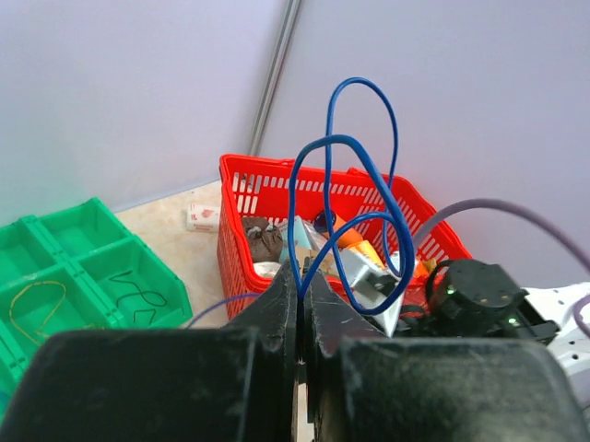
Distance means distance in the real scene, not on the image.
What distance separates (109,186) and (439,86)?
2.379 ft

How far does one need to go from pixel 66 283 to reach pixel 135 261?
4.63 inches

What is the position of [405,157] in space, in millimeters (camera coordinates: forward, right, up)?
(822, 241, 146)

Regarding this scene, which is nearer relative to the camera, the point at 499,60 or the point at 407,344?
the point at 407,344

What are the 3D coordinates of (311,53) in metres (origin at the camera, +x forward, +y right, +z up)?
(0.881, 0.028, 0.413)

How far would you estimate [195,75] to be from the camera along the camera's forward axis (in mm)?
780

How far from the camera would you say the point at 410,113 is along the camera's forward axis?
2.570 ft

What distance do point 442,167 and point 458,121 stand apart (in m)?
0.100

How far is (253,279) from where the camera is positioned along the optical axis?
0.463m

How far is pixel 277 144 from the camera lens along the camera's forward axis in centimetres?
103.7

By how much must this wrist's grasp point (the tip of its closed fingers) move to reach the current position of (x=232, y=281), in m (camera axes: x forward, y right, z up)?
(0.453, -0.113, -0.081)

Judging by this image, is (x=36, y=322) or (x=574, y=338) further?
(x=36, y=322)

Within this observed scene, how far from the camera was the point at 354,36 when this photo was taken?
804 mm

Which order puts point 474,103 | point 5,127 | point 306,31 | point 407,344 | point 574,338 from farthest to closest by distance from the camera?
point 306,31 > point 474,103 > point 5,127 > point 574,338 > point 407,344

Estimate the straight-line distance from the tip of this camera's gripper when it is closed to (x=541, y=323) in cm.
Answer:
34.7

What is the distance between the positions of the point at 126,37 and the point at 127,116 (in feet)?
0.488

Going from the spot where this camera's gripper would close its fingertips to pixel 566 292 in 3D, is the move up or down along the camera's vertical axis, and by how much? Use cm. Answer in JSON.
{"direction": "down", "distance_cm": 6.2}

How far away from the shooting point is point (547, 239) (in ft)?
2.248

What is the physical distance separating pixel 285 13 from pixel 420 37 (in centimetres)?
34.5

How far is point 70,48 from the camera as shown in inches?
22.04

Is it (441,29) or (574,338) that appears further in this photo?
(441,29)

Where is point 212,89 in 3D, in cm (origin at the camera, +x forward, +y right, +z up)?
(83.9, -20.4, 30.8)

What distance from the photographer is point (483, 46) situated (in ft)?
2.177

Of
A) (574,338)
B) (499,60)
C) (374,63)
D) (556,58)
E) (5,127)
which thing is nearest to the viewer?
(574,338)

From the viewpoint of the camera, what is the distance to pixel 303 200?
31.00 inches

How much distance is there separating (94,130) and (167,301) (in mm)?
349

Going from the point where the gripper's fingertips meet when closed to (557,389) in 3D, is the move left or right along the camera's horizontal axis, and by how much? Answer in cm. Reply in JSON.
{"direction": "right", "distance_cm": 2.1}
